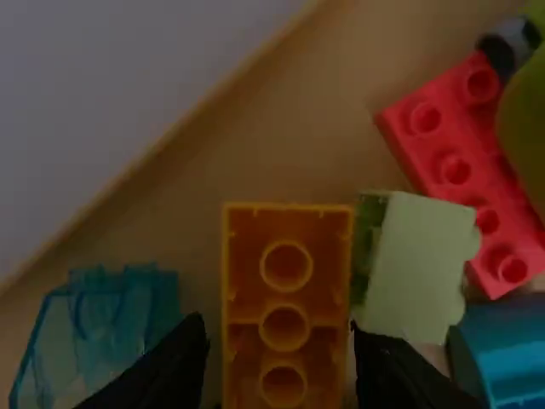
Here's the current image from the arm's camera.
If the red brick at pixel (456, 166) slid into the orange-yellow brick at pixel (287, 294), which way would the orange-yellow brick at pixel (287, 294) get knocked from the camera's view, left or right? left
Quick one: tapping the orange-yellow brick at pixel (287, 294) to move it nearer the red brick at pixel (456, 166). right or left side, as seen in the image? left
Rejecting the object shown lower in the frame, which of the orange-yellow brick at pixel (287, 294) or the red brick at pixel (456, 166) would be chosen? the red brick
